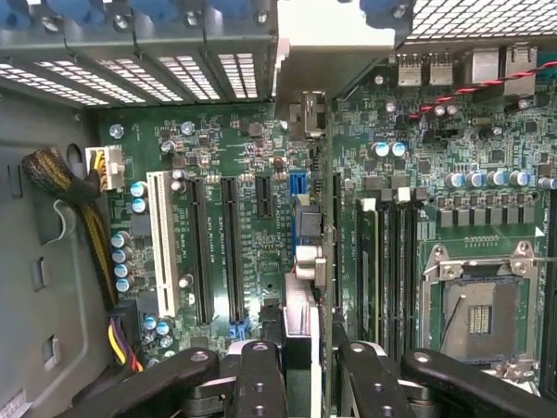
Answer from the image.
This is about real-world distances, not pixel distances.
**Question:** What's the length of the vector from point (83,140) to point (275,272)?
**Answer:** 13.6 centimetres

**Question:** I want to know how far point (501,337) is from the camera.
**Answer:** 23.4 centimetres

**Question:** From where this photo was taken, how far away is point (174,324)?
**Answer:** 22.8 centimetres

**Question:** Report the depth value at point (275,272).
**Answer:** 22.6 centimetres

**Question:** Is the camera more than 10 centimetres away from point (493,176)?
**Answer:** yep

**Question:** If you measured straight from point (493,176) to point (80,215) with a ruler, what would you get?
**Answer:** 23.9 centimetres

